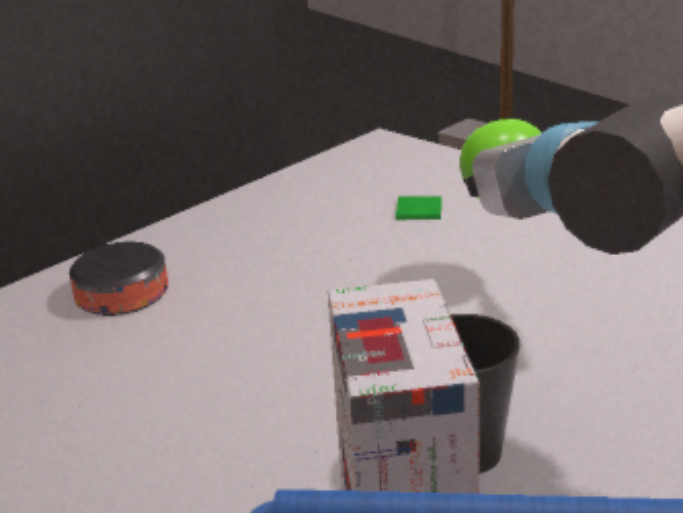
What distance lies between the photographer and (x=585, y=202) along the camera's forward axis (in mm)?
551

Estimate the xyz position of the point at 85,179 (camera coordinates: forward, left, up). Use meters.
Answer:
(1.179, 0.316, 0.095)

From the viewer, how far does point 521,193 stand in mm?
674

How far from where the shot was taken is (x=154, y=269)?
854 millimetres

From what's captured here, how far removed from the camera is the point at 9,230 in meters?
1.125

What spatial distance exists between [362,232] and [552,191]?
419 mm

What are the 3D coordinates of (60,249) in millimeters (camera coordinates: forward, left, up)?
(1183, 346, 10)

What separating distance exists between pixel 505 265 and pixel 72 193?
0.566 meters

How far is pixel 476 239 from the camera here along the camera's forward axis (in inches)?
37.11

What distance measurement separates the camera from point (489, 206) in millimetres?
709

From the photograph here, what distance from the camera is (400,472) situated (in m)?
0.454

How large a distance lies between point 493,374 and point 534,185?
0.473 ft

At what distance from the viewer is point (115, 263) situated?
33.98 inches
